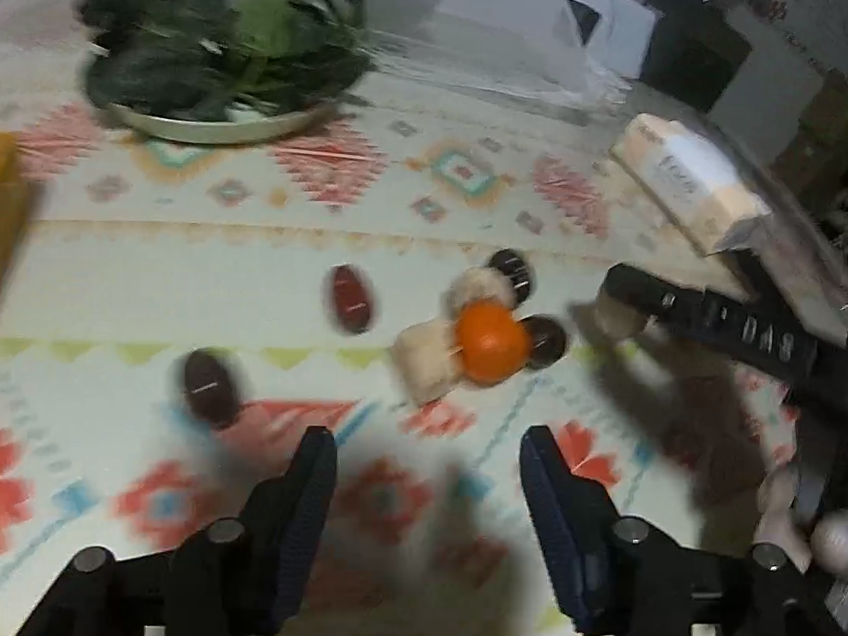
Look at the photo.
Input: I'd like the distance from the camera to the beige chunk at (427,360). Report lengths in mm. Roughly is fine. Answer in a sentence.
Output: The distance from the camera to the beige chunk at (427,360) comes out to 175 millimeters.
Input: Do you know how wide the beige chunk at (427,360) is? Report lengths in mm. Roughly is fine. Answer in a sentence.
Output: The breadth of the beige chunk at (427,360) is about 24 millimeters.
